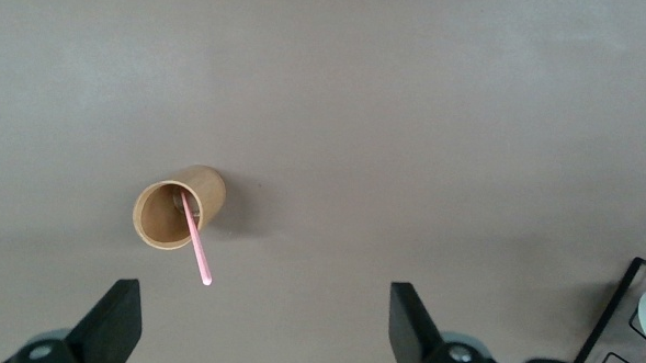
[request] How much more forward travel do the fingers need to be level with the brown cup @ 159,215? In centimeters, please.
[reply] About 36.9 cm
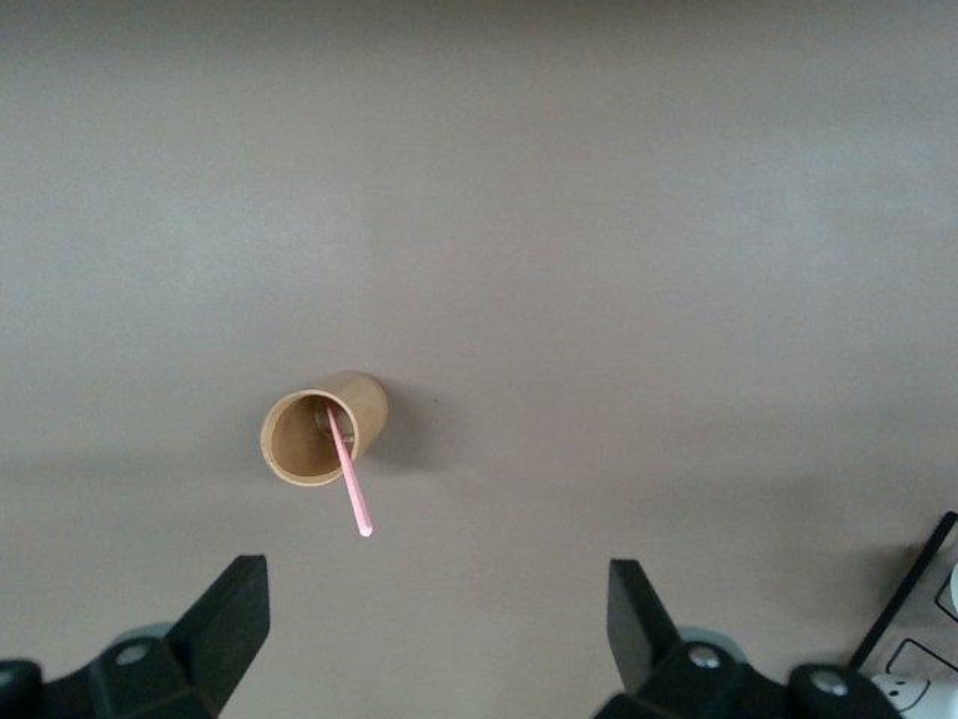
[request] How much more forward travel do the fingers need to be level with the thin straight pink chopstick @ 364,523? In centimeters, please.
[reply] About 23.6 cm
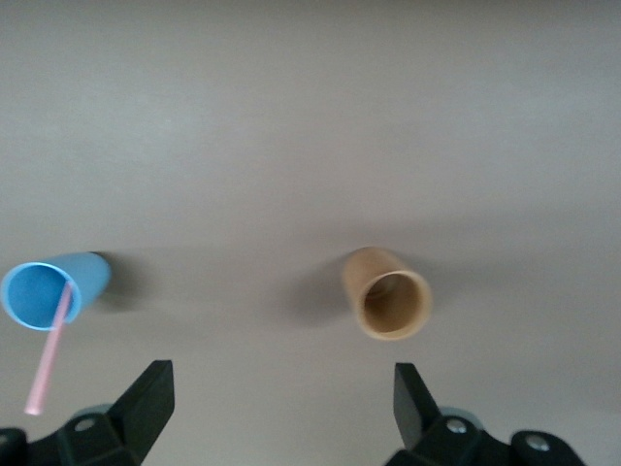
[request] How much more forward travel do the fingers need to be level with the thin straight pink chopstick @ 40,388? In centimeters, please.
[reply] About 18.5 cm
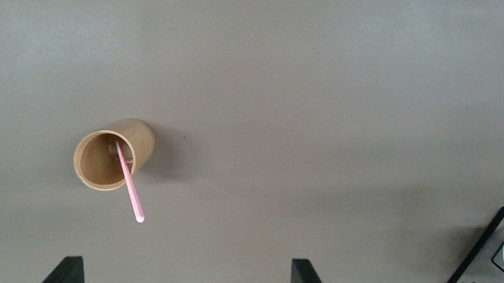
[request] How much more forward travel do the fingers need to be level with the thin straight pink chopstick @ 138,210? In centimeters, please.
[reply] About 24.5 cm
